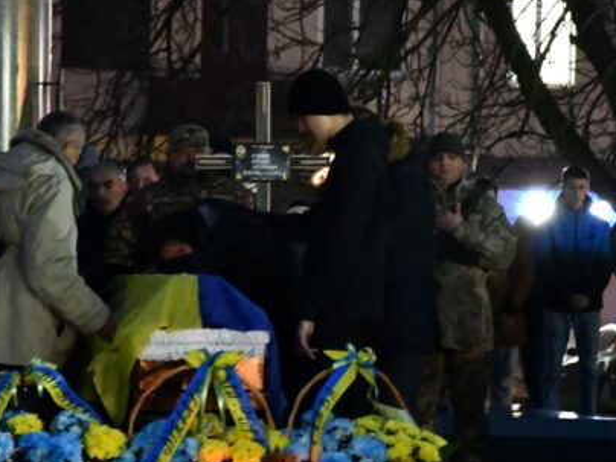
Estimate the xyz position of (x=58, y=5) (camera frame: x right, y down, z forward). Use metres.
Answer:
(-1.99, -1.80, 25.32)

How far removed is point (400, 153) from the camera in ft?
42.7

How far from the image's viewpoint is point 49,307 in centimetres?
1197

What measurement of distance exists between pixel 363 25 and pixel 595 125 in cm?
263

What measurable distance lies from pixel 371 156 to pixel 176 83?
32.7 feet

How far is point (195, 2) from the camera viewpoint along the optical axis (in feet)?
73.1

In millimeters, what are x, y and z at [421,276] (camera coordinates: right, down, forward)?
(460, 185, 12812)

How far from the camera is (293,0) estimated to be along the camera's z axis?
22.5 meters

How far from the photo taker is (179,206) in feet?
40.2

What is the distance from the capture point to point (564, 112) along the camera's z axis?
21.9 meters

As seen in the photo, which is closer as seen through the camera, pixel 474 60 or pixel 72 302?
pixel 72 302

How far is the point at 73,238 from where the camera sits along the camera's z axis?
12.0m

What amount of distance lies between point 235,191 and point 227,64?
27572mm

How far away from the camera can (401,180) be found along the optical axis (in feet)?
42.4

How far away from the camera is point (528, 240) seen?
20476 mm

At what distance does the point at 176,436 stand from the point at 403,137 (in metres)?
2.17

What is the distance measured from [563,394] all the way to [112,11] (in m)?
6.97

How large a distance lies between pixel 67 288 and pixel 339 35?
37.2ft

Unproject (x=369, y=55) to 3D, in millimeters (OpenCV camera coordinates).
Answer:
(409, -1161, 20966)

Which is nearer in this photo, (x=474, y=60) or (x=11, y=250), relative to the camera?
(x=11, y=250)
